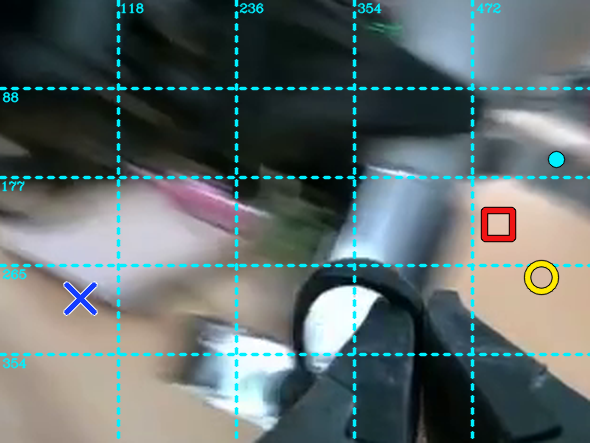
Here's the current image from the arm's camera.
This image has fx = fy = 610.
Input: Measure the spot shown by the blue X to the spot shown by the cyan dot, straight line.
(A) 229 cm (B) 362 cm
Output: A
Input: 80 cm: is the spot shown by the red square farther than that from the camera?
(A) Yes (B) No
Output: A
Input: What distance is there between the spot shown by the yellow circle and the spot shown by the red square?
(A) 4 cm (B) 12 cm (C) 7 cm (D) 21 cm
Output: D
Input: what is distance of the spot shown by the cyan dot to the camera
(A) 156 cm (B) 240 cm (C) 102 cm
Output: B
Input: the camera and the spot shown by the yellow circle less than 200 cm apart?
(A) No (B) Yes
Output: B
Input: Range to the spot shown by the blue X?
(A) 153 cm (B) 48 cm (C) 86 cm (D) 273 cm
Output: B
